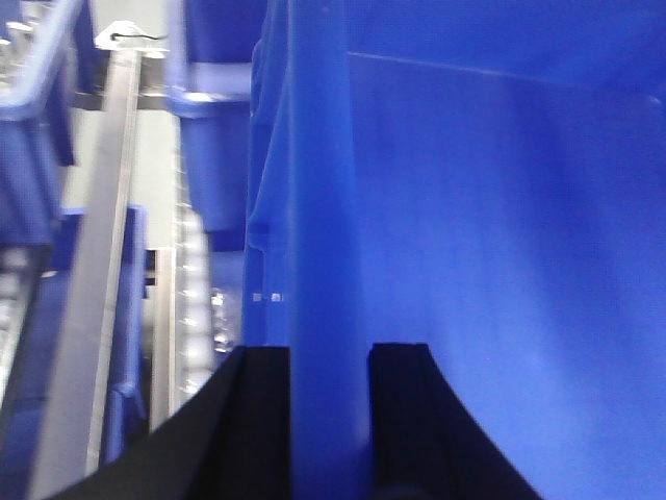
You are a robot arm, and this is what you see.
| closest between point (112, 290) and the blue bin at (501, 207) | The blue bin at (501, 207) |
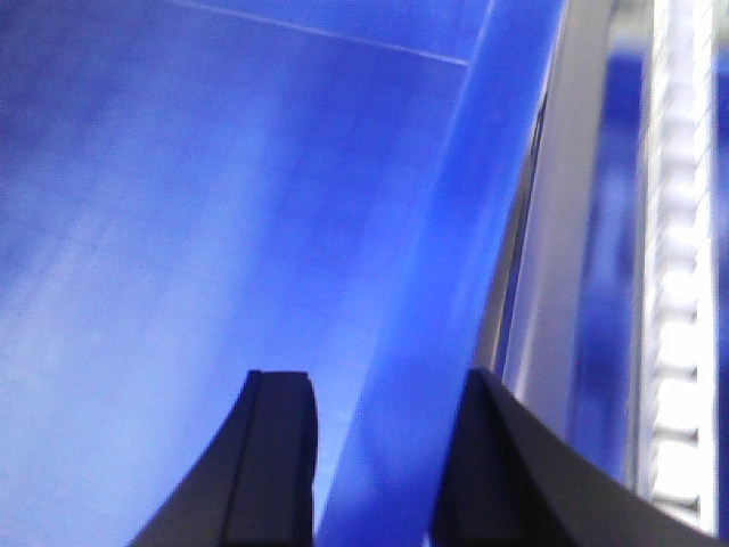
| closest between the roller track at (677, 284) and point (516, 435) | Point (516, 435) |
